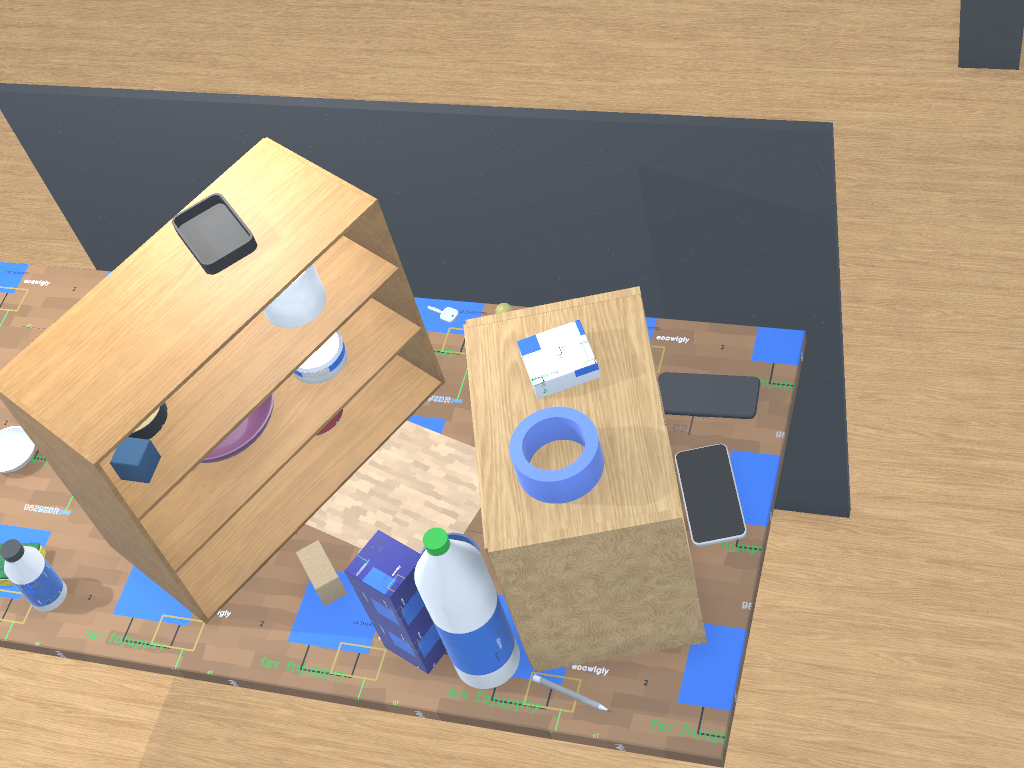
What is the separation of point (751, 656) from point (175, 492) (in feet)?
4.223

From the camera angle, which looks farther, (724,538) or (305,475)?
(305,475)

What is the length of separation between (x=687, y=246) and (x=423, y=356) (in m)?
0.516

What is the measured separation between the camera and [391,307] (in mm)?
2377

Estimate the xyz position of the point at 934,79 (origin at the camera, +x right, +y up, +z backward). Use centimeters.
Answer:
(100.2, 72.2, -388.0)

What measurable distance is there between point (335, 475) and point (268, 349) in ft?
0.884

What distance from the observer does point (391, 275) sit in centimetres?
224.4

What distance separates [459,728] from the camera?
3.112 meters

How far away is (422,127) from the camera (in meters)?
2.599

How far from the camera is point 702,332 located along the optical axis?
242.8 cm

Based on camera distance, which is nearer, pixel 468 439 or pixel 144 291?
pixel 144 291

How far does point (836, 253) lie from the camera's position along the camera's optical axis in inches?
102.09

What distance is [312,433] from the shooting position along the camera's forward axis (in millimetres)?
2275

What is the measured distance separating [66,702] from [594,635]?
1.619m

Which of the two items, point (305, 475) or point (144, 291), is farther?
point (305, 475)

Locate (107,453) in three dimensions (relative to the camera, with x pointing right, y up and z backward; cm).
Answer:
(-48.9, -8.4, -197.9)

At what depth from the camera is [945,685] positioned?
2.980 meters
